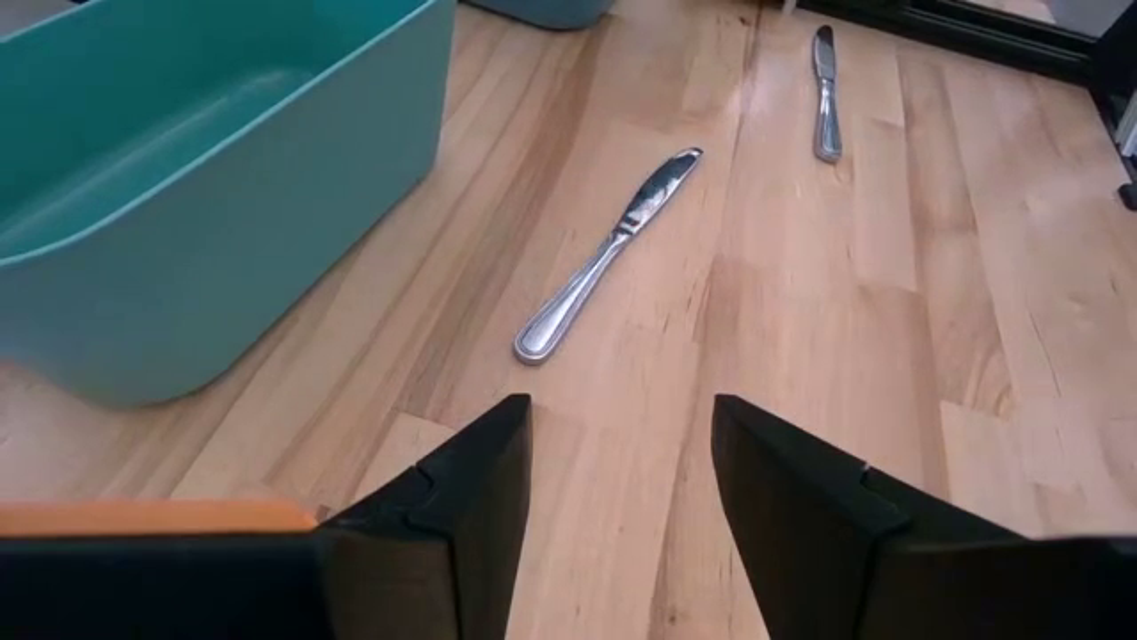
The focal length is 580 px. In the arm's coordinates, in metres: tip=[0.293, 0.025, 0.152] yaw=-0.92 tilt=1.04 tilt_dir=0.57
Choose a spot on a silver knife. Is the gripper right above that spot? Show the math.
Silver knife: pixel (539, 338)
Spot straight below the gripper: (545, 613)
Gap right in the picture ≈ -0.009 m
Gap up in the picture ≈ 0.127 m
Picture right, in the arm's axes = (cos(yaw), sin(yaw)) = (cos(-0.92), sin(-0.92)) = (0.606, -0.796)
Picture up, in the arm's axes = (-sin(yaw), cos(yaw)) = (0.796, 0.606)
Move = gap right * picture right + gap up * picture up = -0.009 * (0.606, -0.796) + 0.127 * (0.796, 0.606) = (0.096, 0.084) m
New position = tip + move = (0.293, 0.025) + (0.096, 0.084) = (0.389, 0.109) m
Distance to move = sqrt(0.096^2 + 0.084^2) = 0.128 m
Lined up (within 0.02 m)? 0.128 >= 0.02, so no
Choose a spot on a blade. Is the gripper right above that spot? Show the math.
Blade: pixel (665, 180)
Spot straight below the gripper: (545, 613)
Gap right in the picture ≈ 0.069 m
Gap up in the picture ≈ 0.262 m
Picture right, in the arm's axes = (cos(yaw), sin(yaw)) = (cos(-0.92), sin(-0.92)) = (0.606, -0.796)
Picture up, in the arm's axes = (-sin(yaw), cos(yaw)) = (0.796, 0.606)
Move = gap right * picture right + gap up * picture up = 0.069 * (0.606, -0.796) + 0.262 * (0.796, 0.606) = (0.250, 0.104) m
New position = tip + move = (0.293, 0.025) + (0.250, 0.104) = (0.543, 0.129) m
Distance to move = sqrt(0.250^2 + 0.104^2) = 0.271 m
Lined up (within 0.02 m)? 0.271 >= 0.02, so no
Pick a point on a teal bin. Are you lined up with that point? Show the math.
Teal bin: pixel (190, 255)
Spot straight below the gripper: (545, 613)
Gap right in the picture ≈ -0.138 m
Gap up in the picture ≈ 0.091 m
Picture right, in the arm's axes = (cos(yaw), sin(yaw)) = (cos(-0.92), sin(-0.92)) = (0.606, -0.796)
Picture up, in the arm's axes = (-sin(yaw), cos(yaw)) = (0.796, 0.606)
Move = gap right * picture right + gap up * picture up = -0.138 * (0.606, -0.796) + 0.091 * (0.796, 0.606) = (-0.011, 0.165) m
New position = tip + move = (0.293, 0.025) + (-0.011, 0.165) = (0.282, 0.190) m
Distance to move = sqrt((-0.011)^2 + 0.165^2) = 0.165 m
Lined up (within 0.02 m)? 0.165 >= 0.02, so no
